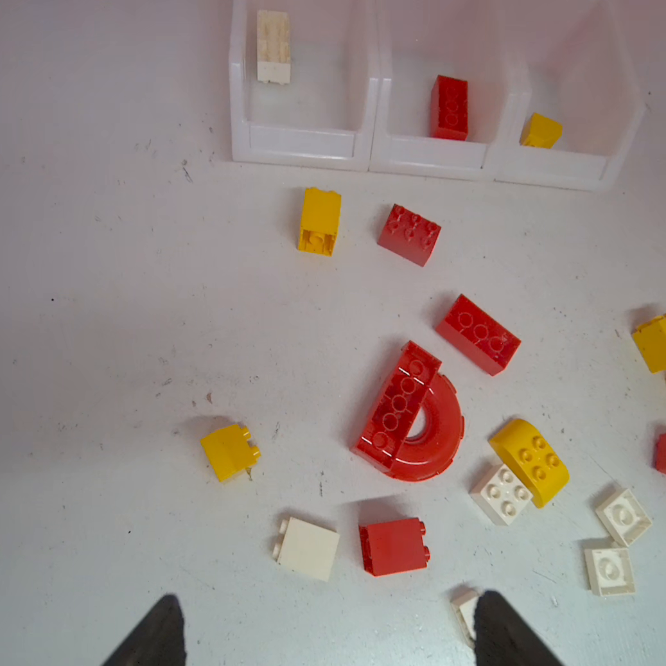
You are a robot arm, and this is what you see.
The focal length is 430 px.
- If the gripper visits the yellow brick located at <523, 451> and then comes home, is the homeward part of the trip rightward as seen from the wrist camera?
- no
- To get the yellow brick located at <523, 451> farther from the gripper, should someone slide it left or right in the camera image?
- right
